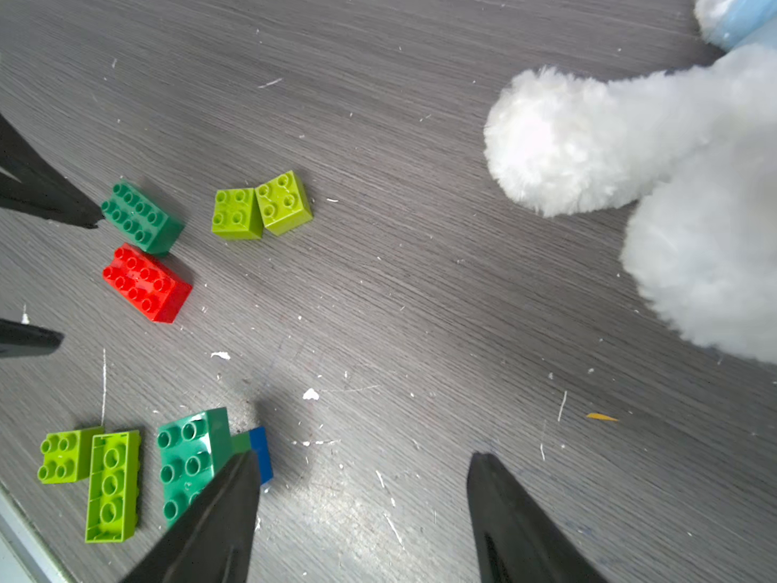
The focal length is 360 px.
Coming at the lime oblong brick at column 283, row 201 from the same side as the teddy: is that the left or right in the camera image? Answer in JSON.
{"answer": "right"}
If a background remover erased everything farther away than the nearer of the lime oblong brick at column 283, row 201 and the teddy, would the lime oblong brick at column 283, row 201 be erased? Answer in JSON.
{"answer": "yes"}
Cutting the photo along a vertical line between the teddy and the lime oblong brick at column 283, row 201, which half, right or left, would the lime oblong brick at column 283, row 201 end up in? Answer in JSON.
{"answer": "left"}
